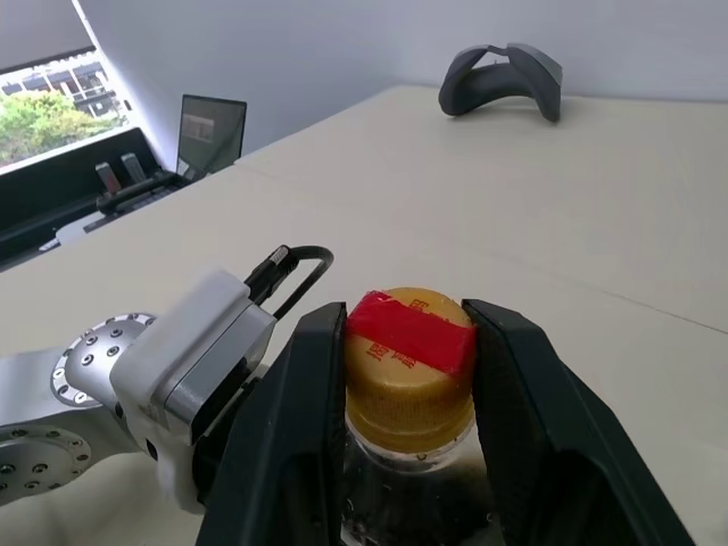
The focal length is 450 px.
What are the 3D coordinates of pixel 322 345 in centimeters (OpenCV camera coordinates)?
(-0.6, 1.2, 7.5)

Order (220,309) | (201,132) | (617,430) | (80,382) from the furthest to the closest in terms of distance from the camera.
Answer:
1. (201,132)
2. (80,382)
3. (220,309)
4. (617,430)

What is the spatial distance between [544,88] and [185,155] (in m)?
0.817

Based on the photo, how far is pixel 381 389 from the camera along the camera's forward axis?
83mm

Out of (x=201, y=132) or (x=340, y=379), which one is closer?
(x=340, y=379)

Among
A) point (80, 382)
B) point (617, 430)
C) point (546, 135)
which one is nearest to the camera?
point (617, 430)

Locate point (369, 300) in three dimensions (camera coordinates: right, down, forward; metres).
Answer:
(0.002, 0.006, 0.098)

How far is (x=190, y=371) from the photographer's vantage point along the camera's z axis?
137 millimetres

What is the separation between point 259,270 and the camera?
0.177 metres

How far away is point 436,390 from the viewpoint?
0.081m

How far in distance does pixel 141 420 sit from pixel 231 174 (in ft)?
1.846

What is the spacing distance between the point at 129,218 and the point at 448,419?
634 millimetres

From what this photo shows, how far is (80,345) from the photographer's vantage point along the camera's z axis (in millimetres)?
222

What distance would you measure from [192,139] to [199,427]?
1.013 metres

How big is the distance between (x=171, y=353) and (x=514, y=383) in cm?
10.5

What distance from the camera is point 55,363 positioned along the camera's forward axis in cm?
22.1

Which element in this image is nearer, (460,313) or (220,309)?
(460,313)

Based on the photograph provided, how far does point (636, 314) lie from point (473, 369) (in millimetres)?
265

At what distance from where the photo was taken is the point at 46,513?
272 mm

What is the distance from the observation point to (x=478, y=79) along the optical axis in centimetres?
60.0

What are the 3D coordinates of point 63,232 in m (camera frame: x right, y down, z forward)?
(-0.682, -0.097, 1.016)

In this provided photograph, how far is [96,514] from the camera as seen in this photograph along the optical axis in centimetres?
26.6
